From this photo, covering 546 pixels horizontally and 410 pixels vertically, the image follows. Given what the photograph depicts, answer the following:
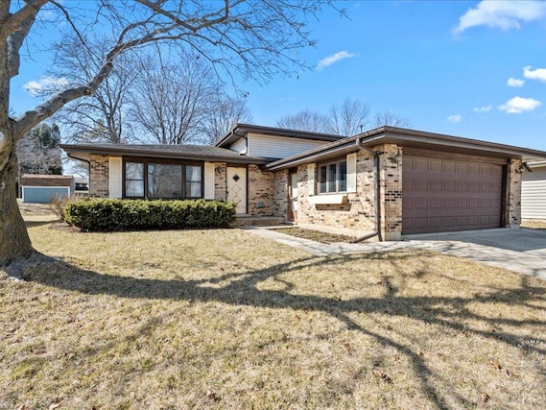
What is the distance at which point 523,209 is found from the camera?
14360mm

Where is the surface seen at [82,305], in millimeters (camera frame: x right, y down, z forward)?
(-2150, 1137, 3315)

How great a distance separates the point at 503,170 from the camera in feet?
31.8

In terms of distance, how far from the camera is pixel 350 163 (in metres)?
8.38

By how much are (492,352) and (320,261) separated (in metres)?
2.93

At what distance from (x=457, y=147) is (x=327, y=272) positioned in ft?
19.1

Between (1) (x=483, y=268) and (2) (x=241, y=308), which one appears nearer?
(2) (x=241, y=308)

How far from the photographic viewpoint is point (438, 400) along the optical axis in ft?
5.94

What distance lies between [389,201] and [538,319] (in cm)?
458

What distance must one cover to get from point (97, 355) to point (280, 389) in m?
1.53

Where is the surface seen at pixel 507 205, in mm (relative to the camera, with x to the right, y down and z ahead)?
(7996, 0, 9646)

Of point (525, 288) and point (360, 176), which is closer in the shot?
point (525, 288)

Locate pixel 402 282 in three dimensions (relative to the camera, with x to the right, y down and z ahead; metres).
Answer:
(1.82, 1.09, 4.01)

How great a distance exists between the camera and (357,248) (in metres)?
6.38

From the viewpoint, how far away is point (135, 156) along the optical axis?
429 inches

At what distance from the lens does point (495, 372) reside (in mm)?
2089

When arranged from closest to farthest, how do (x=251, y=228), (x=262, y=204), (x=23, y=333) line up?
1. (x=23, y=333)
2. (x=251, y=228)
3. (x=262, y=204)

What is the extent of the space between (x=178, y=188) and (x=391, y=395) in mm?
11126

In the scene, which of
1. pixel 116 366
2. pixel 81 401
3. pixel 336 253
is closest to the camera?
pixel 81 401

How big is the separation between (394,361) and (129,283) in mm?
3411

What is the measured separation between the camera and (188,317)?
9.93 ft

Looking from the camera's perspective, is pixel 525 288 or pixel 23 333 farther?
pixel 525 288

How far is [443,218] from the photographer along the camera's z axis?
27.8 ft
